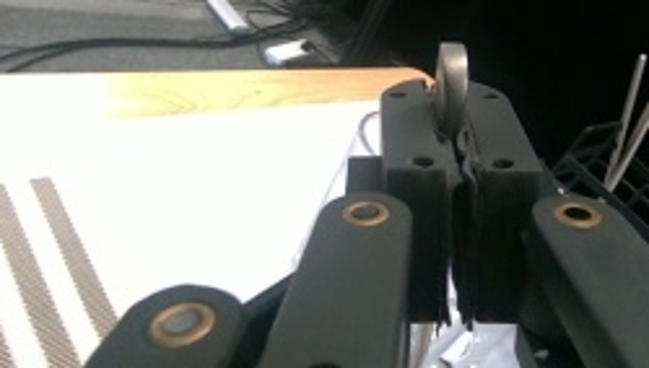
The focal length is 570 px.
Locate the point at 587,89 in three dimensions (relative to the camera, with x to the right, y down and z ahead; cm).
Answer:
(65.3, -23.3, 130.7)

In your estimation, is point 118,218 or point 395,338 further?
point 118,218

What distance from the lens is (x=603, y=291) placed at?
2.34 inches

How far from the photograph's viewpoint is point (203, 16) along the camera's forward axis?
6.249ft

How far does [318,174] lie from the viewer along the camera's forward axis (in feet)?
1.437

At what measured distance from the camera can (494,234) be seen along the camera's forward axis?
3.34 inches

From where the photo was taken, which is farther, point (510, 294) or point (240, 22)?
point (240, 22)

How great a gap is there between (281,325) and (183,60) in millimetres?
1706

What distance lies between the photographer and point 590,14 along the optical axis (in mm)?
1261

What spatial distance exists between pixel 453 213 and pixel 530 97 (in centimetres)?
148.0

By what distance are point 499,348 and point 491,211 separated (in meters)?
0.323

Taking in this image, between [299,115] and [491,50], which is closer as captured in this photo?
[299,115]

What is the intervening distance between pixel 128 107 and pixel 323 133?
5.98 inches

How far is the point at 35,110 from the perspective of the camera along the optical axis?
0.408 metres

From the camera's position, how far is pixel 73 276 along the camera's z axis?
12.02 inches

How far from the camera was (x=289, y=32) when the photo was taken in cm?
204.7

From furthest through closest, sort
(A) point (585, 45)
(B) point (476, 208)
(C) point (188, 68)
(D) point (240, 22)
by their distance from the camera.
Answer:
(D) point (240, 22) > (C) point (188, 68) > (A) point (585, 45) > (B) point (476, 208)

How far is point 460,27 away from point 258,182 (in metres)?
1.361

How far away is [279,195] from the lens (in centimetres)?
40.4

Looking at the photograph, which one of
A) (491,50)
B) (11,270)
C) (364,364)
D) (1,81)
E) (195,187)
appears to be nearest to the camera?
(364,364)

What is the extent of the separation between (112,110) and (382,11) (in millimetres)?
1336

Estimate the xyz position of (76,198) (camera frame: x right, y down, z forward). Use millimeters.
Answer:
(-138, 7, 341)

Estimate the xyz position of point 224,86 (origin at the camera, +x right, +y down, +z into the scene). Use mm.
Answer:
(-88, -88, 516)
